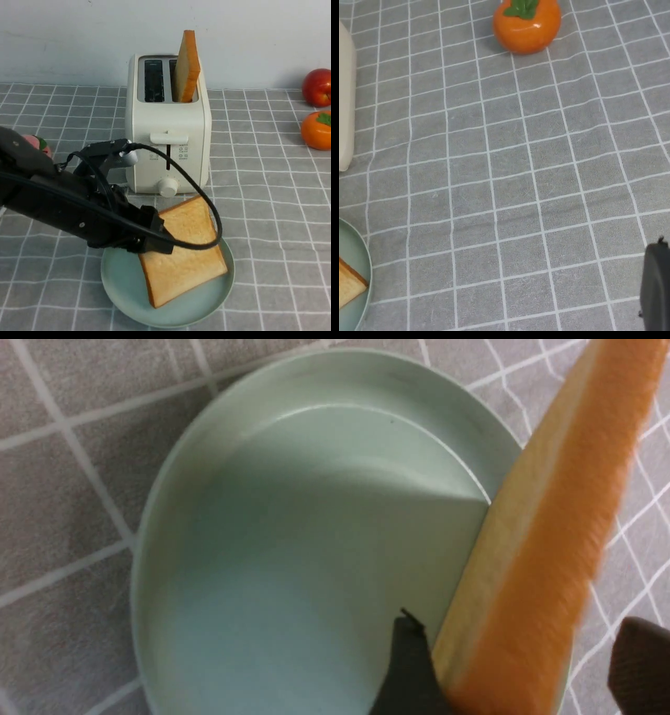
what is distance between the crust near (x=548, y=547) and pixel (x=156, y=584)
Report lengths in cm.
About 10.7 cm
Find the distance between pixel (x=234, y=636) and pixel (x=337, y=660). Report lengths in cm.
About 4.2 cm
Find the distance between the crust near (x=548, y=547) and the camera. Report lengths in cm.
About 9.7 cm
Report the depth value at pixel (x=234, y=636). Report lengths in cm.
About 15.5 cm
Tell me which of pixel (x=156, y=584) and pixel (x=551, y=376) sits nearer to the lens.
Pixel (x=156, y=584)
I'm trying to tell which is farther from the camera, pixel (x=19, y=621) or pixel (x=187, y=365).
Pixel (x=187, y=365)
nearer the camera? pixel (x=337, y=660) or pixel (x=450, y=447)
Pixel (x=337, y=660)
